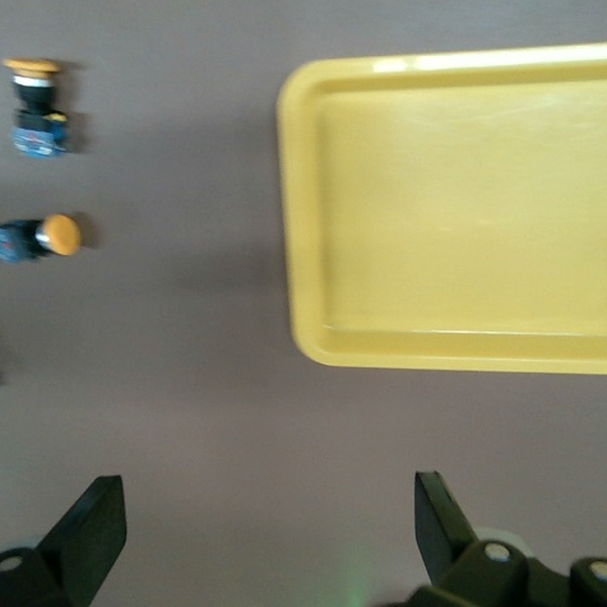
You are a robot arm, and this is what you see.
To avoid the yellow button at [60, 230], the gripper should sidestep right.
Horizontal move in the image needed to bring the yellow button to the tray at [496, 208]: right.
